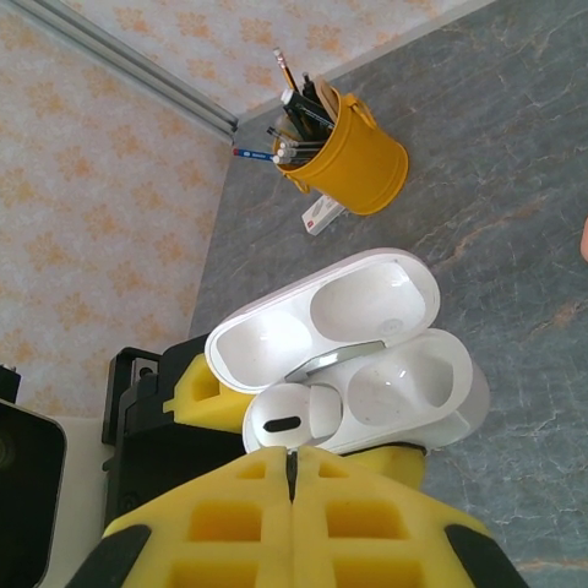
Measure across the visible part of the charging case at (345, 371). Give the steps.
True size ≈ 4.1 cm
Endpoints: (303, 278), (379, 444)
Size in pixels = √((379 - 303)² + (444 - 278)²) = 183 px
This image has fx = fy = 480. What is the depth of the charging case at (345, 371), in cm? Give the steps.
Distance from the camera = focal length × true size / size in pixels = 480 × 4.1 / 183 = 10.8 cm
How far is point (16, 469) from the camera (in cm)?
11.7
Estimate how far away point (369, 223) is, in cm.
53.9
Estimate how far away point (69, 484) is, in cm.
14.0
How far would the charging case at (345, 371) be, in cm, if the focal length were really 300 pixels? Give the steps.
Distance from the camera = focal length × true size / size in pixels = 300 × 4.1 / 183 = 6.7 cm
